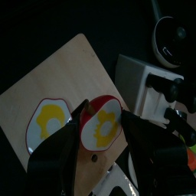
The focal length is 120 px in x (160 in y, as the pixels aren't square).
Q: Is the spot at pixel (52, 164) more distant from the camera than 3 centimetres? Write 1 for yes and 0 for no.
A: 1
